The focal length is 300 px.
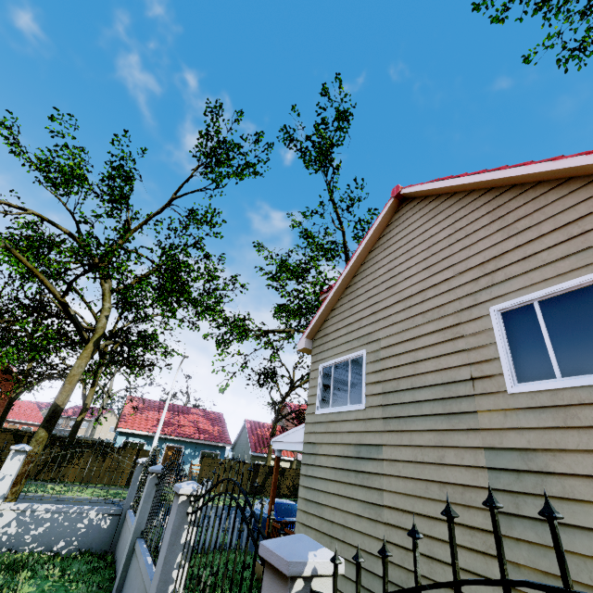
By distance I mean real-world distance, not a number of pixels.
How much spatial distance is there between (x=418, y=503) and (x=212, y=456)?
96.0 ft

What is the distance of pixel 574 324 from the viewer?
12.9 ft

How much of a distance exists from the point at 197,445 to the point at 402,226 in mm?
29563

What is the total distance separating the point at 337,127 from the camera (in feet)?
66.6

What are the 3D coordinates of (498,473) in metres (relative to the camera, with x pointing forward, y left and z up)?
(4.07, -2.77, -2.42)

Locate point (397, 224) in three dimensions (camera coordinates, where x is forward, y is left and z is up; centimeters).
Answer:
(789, -268, 191)

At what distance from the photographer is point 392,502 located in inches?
208

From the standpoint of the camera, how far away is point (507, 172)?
17.1 feet

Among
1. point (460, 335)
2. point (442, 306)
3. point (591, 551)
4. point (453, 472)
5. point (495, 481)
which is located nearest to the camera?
point (591, 551)

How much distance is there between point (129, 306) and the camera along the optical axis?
74.5 ft

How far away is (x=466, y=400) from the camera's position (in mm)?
4770

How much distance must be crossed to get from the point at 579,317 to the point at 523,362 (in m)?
0.90

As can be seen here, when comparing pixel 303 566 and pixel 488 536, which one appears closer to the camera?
pixel 303 566

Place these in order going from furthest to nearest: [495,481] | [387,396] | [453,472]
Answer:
[387,396], [453,472], [495,481]

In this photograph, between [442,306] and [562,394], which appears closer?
[562,394]

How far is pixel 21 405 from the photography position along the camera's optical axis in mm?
56375

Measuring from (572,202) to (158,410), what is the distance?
3512cm

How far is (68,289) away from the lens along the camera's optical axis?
1223 cm

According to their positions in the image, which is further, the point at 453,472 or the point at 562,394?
the point at 453,472

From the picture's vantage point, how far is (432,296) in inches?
239

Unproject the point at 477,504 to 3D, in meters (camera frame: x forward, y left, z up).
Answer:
(4.14, -2.53, -2.90)

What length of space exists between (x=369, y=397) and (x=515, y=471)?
3020 millimetres

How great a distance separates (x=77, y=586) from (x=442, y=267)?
402 inches
